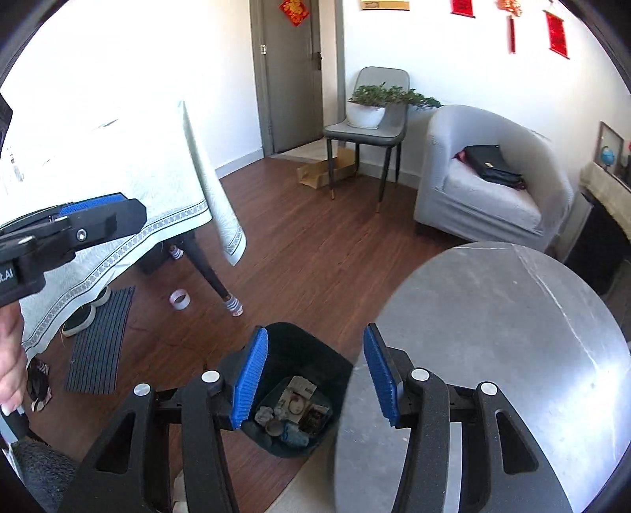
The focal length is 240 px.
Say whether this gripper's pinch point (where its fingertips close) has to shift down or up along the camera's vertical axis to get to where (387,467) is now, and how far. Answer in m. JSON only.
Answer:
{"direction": "down", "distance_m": 0.098}

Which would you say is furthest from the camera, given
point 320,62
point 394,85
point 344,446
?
point 320,62

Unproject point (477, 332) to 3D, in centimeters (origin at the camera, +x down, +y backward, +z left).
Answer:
(6.3, -18.5, -15.3)

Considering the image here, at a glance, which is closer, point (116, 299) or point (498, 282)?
point (498, 282)

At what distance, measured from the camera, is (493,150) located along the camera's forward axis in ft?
3.044

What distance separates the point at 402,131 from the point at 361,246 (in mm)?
716

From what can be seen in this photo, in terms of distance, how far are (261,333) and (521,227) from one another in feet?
3.571

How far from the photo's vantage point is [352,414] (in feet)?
0.482

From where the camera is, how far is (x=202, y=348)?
73.8 cm

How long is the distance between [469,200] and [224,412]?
3.416 feet

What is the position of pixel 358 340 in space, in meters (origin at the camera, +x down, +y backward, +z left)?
(0.240, -0.749, -0.141)

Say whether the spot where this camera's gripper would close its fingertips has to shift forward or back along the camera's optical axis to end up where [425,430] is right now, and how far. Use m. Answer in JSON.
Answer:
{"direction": "back", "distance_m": 0.079}

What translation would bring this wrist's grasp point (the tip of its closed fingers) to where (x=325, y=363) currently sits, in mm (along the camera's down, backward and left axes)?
(176, -369, -22)

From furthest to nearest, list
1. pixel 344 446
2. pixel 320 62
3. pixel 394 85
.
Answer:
pixel 320 62 → pixel 394 85 → pixel 344 446

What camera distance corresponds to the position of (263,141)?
2063mm

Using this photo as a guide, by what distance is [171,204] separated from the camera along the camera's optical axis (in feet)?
1.383

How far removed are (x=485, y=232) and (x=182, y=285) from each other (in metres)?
1.341

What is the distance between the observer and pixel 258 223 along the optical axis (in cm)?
127.6

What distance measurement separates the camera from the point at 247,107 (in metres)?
1.740

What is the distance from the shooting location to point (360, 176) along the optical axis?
1684 millimetres

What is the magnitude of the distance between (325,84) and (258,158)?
1.202m

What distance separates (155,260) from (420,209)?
1.287 meters

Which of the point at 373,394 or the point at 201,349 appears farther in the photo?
the point at 201,349

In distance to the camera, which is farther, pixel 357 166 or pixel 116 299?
pixel 357 166

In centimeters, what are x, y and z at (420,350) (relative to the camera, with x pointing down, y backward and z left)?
(7.0, -18.0, -8.9)

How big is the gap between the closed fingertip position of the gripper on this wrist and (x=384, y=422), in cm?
8.9

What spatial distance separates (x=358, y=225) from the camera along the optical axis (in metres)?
1.213
